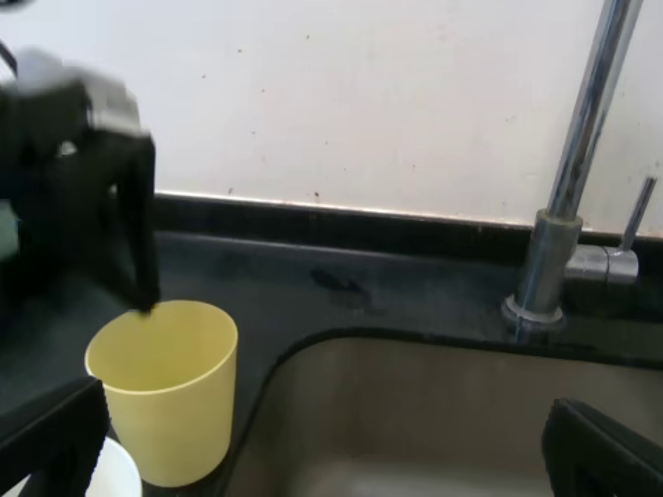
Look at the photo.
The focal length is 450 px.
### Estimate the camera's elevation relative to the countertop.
24.3 centimetres

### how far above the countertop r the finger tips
16.7 centimetres

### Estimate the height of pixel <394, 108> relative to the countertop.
15.6 centimetres

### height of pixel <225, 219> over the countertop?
2.7 centimetres

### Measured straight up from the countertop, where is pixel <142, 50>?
20.2 centimetres

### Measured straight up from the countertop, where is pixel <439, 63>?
20.0 centimetres

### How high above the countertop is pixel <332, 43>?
21.5 centimetres

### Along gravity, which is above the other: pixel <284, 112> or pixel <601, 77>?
pixel <601, 77>

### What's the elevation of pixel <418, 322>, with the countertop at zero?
0.0 centimetres

